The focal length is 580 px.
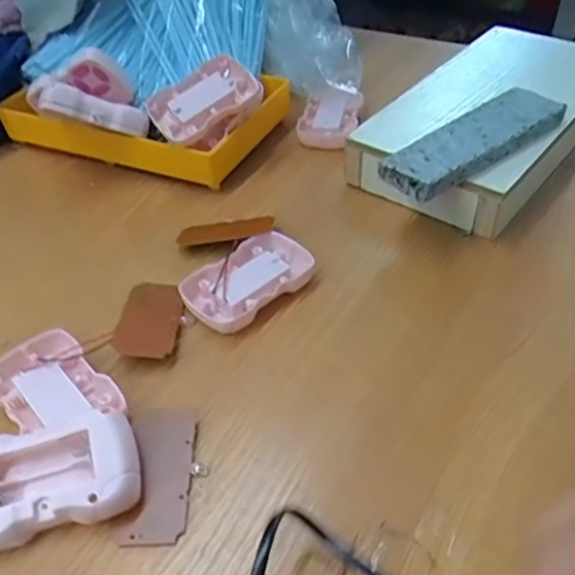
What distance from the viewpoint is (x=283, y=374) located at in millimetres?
353

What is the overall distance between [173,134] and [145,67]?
101 millimetres

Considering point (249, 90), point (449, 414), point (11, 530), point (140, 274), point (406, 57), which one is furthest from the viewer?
point (406, 57)

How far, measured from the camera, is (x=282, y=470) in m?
0.307

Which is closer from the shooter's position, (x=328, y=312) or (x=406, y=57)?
(x=328, y=312)

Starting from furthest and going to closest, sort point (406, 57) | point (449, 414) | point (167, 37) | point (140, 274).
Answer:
point (406, 57), point (167, 37), point (140, 274), point (449, 414)

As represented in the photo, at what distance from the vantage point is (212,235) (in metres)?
0.431

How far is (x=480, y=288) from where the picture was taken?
1.325 feet

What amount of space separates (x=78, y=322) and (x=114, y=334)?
0.038 m

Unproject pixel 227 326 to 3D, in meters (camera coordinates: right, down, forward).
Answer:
(-0.039, 0.025, 0.372)

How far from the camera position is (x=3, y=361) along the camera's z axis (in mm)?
350

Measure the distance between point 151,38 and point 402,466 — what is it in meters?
0.444

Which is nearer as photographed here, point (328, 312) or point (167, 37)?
point (328, 312)

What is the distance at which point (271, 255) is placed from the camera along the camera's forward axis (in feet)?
1.333

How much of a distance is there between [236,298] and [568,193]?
0.275 m

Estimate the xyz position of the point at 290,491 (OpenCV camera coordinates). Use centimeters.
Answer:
(0.1, 10.5, 29.8)

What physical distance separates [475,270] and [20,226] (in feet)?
1.191

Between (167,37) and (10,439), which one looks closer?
(10,439)

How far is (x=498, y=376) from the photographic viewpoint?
0.347 meters

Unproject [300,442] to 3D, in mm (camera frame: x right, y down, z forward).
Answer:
(7, 85, 318)

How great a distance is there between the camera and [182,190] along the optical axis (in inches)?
19.67

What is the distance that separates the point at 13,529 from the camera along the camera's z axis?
272mm

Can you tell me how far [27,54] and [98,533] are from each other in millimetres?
485
